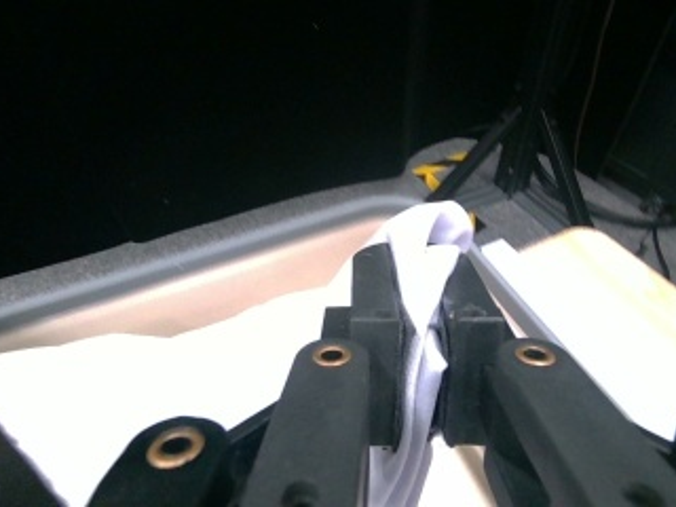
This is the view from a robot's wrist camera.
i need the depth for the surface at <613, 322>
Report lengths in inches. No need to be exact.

12 in

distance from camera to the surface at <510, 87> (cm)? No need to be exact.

131 cm

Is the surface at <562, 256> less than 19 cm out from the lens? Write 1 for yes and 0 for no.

0

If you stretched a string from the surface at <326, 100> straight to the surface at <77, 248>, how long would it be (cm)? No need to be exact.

68 cm

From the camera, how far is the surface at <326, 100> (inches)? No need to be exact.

43 in

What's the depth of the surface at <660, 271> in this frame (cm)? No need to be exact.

118 cm

